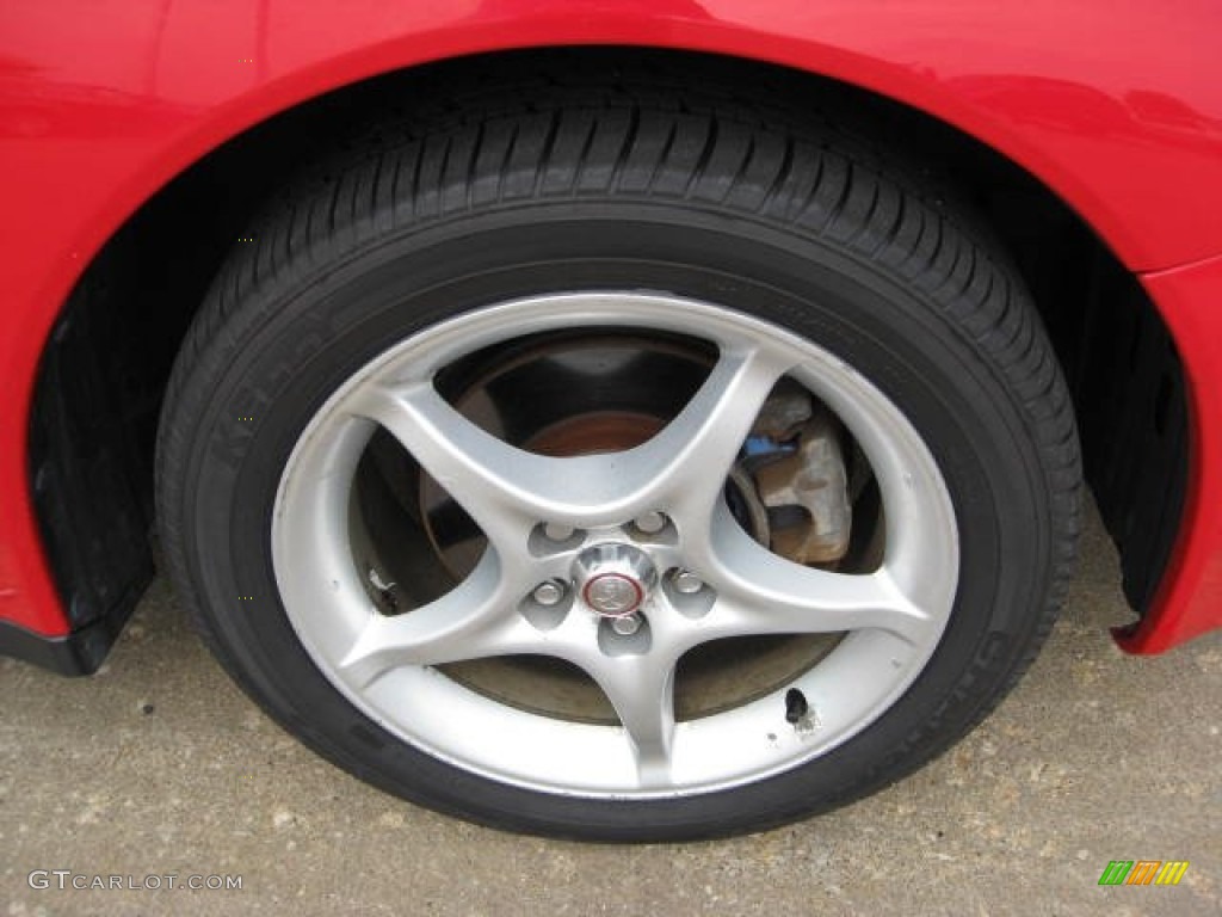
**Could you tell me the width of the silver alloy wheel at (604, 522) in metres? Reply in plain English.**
0.47 m or so.

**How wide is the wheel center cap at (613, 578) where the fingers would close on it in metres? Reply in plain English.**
It measures about 0.06 m.

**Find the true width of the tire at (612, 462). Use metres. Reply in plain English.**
Around 0.60 m, I'd say.

